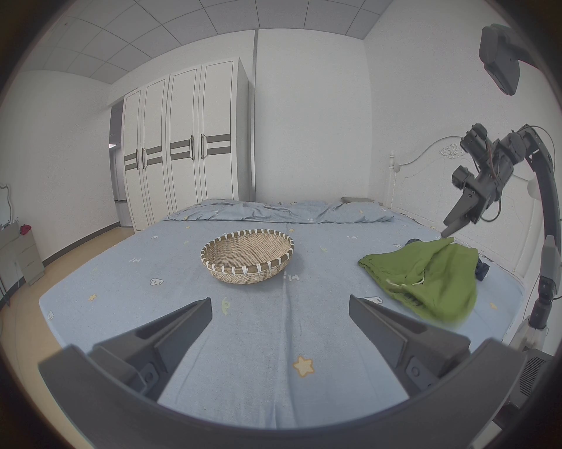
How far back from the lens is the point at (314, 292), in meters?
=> Roughly 0.365 m.
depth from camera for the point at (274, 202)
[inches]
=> Its depth is about 77.1 in.
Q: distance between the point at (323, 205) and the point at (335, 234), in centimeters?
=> My estimate is 38.4 cm.
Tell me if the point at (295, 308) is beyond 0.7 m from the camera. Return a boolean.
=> False
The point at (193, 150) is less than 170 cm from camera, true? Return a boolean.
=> True
